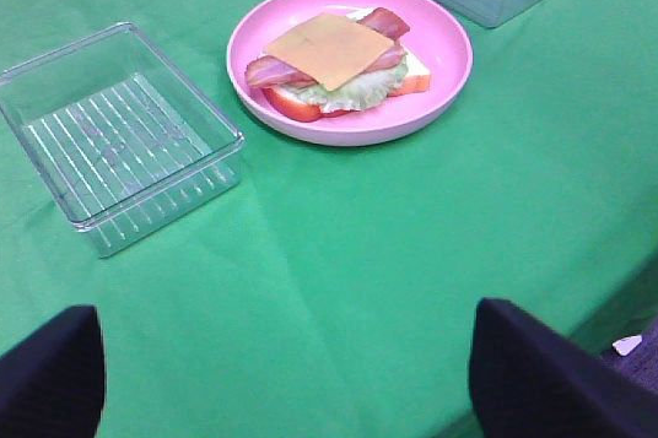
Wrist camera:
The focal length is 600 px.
| the bread slice at [294, 108] offset from the gripper tips along pointing direction | 39 cm. |
| the thin yellow cheese slice at [329, 47] offset left or right of the gripper | 4 cm right. |
| the thin yellow cheese slice at [329, 47] depth value | 51 cm. |
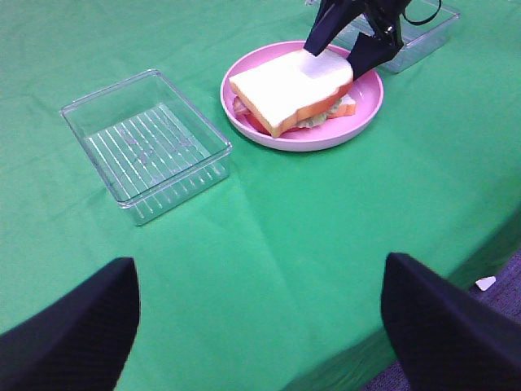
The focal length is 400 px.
| the bread slice at [297, 85] offset from the gripper tips along pointing direction | 41 cm. |
| the bread slice at [297, 85] offset left or right of the gripper | 5 cm right. |
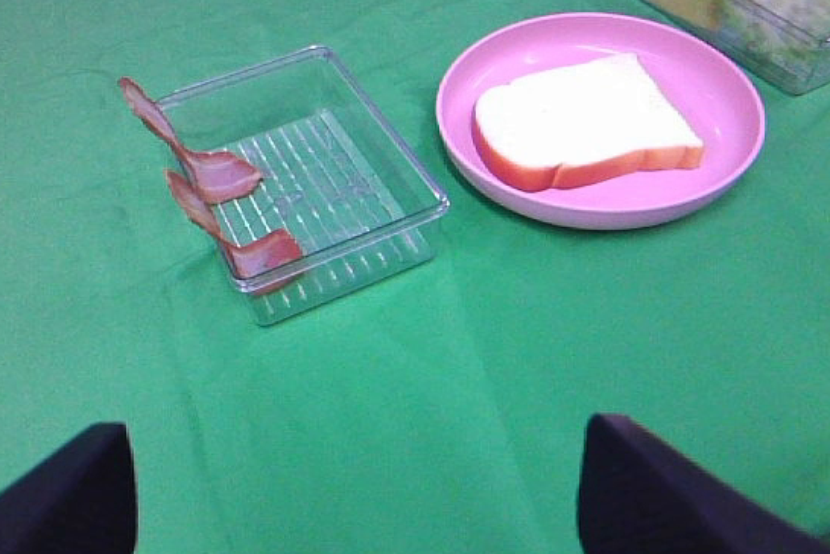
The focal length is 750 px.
| the bread slice at [575, 125] offset from the gripper tips along pointing direction | 40 cm. |
| the bread slice at [575, 125] offset left or right of the gripper | 15 cm right. |
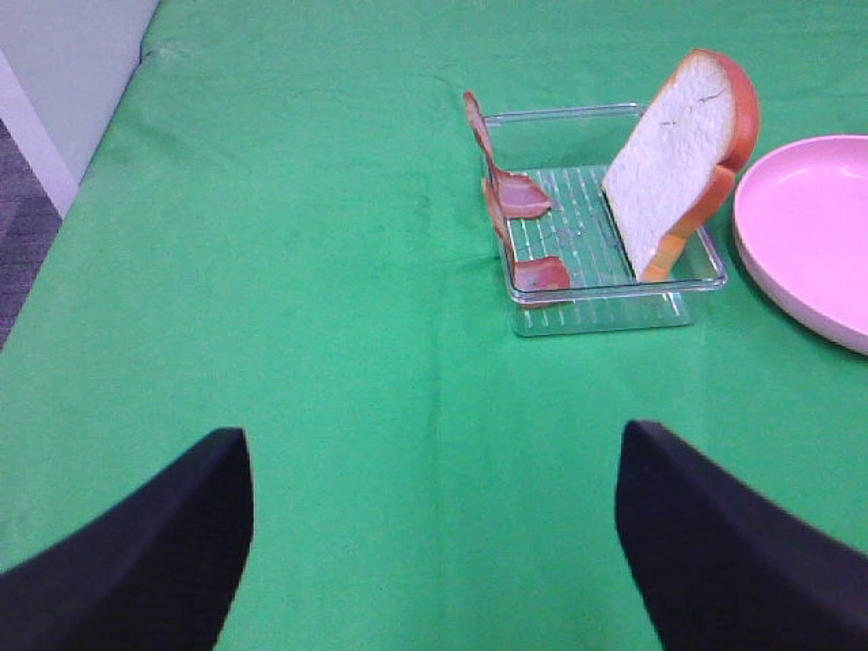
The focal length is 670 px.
| the bread slice at [670, 176] offset from the gripper tips along pointing direction | 33 cm. |
| the bread slice at [670, 176] offset left or right of the gripper | 16 cm right. |
